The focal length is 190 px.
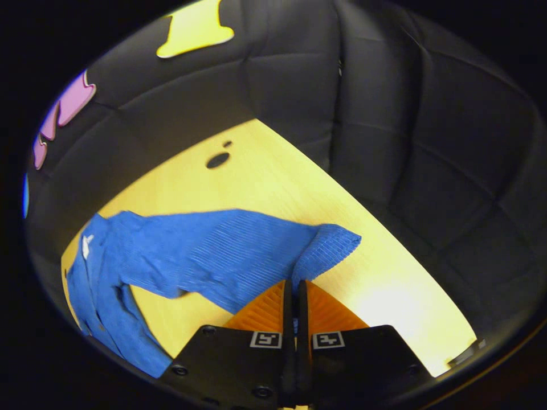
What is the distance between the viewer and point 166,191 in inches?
13.07

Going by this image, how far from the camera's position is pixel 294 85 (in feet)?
1.309

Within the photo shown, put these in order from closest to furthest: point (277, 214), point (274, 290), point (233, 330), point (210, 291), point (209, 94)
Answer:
point (233, 330) → point (274, 290) → point (210, 291) → point (277, 214) → point (209, 94)

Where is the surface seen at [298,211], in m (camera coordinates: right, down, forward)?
(0.034, 0.010, 0.244)

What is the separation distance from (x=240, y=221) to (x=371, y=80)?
57.8 cm

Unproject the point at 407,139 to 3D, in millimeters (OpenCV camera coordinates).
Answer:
(398, -234, 410)

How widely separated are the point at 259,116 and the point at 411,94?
440mm

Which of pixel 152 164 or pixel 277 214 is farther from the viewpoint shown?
pixel 152 164

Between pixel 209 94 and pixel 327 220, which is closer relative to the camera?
pixel 327 220

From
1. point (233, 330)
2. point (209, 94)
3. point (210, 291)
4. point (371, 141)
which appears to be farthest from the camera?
point (371, 141)

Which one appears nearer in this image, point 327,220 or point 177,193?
point 327,220

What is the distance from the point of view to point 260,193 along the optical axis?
279 millimetres

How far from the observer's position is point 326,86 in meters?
0.433

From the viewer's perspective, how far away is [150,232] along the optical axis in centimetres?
26.4

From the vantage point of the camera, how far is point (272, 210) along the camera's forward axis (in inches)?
10.02

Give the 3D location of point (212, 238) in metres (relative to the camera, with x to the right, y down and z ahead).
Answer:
(-0.084, 0.050, 0.235)

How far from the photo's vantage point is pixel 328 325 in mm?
71

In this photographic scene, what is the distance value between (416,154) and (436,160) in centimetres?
7.4

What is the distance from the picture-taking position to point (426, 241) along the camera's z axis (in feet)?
1.602

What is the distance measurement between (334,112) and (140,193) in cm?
65.4

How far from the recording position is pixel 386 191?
599 millimetres

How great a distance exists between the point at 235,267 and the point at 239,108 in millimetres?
416

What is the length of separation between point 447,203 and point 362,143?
1.225 feet
